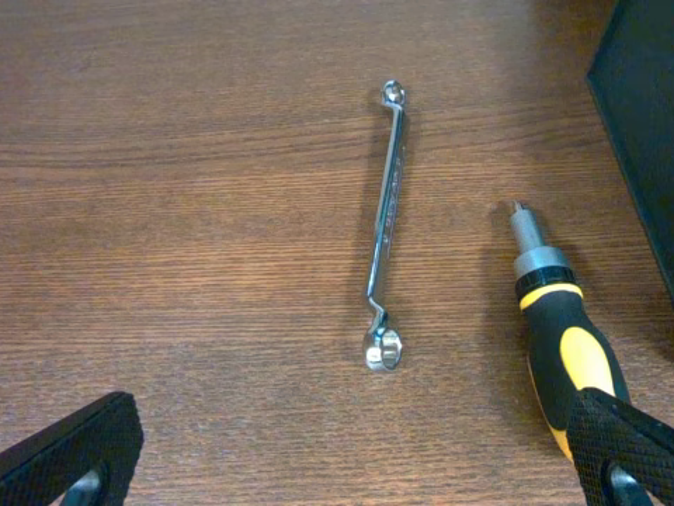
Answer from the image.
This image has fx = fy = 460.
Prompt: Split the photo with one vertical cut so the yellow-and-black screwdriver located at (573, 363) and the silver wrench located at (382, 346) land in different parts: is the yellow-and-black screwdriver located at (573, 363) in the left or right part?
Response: right

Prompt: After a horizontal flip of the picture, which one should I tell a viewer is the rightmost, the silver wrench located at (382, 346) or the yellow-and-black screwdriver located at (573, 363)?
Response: the silver wrench

